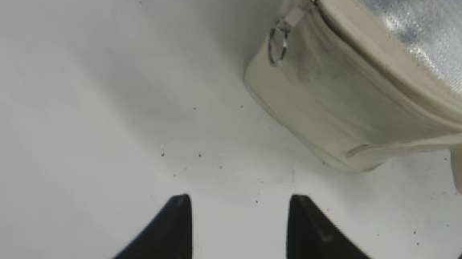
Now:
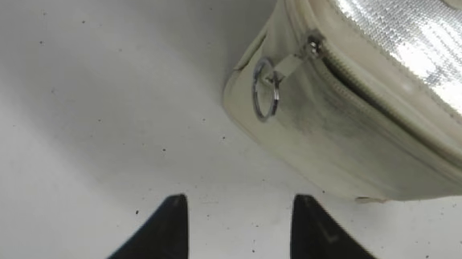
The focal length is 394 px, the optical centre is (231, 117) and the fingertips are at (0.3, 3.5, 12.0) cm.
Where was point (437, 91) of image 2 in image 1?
[408, 46]
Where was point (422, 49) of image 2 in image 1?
[400, 17]
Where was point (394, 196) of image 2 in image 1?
[372, 137]
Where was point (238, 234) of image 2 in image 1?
[245, 188]
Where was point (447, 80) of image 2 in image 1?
[417, 41]
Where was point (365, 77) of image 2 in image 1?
[349, 26]
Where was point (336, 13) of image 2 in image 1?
out of view
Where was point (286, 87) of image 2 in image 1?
[292, 40]
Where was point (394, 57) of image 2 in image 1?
[377, 19]
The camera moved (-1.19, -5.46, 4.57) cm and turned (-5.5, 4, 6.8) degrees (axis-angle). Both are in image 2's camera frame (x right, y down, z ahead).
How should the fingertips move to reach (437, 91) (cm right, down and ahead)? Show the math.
In image 1: (408, 46)
Lens distortion: small
With the camera's turn undone = (408, 46) rotated by (5.5, -4, -6.8) degrees = (368, -10)
Disparity in y = -10 − 91 = -101 px
Pixels from centre = -10 − 117 = -127 px
Depth = (focal length × move down − pixels from centre × move ahead) ÷ disparity = (394 × (-5.46) − (-127) × 4.57) ÷ (-101) = (-2151.24 − (-580.39)) ÷ (-101) = -1570.85 ÷ (-101) = 15.6 cm
Right of the camera = (x − centre x) × depth ÷ focal length = (437 − 231) × 15.6 ÷ 394 = 8.2 cm
Down from the camera = (y − centre y) × depth ÷ focal length = (91 − 117) × 15.6 ÷ 394 = -1.0 cm
From the fingertips = (right, down, depth) − fingertips = (8.2, -1.0, 15.6) − (0.3, 3.5, 12.0) = (7.9, -4.5, 3.6) cm
Between the fingers? no
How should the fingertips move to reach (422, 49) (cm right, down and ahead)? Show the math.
In image 1: (400, 17)
Lens distortion: small
With the camera's turn undone = (400, 17) rotated by (5.5, -4, -6.8) degrees = (358, -39)
Disparity in y = -39 − 49 = -88 px
Pixels from centre = -39 − 117 = -156 px
Depth = (focal length × move down − pixels from centre × move ahead) ÷ disparity = (394 × (-5.46) − (-156) × 4.57) ÷ (-88) = (-2151.24 − (-712.92)) ÷ (-88) = -1438.32 ÷ (-88) = 16.3 cm
Right of the camera = (x − centre x) × depth ÷ focal length = (422 − 231) × 16.3 ÷ 394 = 7.9 cm
Down from the camera = (y − centre y) × depth ÷ focal length = (49 − 117) × 16.3 ÷ 394 = -2.8 cm
From the fingertips = (right, down, depth) − fingertips = (7.9, -2.8, 16.3) − (0.3, 3.5, 12.0) = (7.6, -6.3, 4.3) cm
Between the fingers? no
